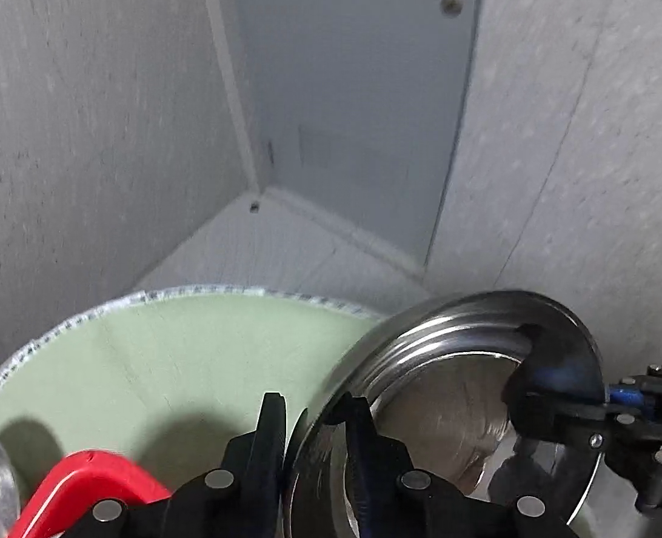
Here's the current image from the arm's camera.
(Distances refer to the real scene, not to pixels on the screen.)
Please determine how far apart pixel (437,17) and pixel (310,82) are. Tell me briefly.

I'd say 509 mm.

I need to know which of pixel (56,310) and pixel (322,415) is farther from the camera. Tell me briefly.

Pixel (56,310), by depth.

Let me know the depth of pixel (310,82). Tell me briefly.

Around 1072 mm.

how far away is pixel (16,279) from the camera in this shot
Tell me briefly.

I'd estimate 906 mm.

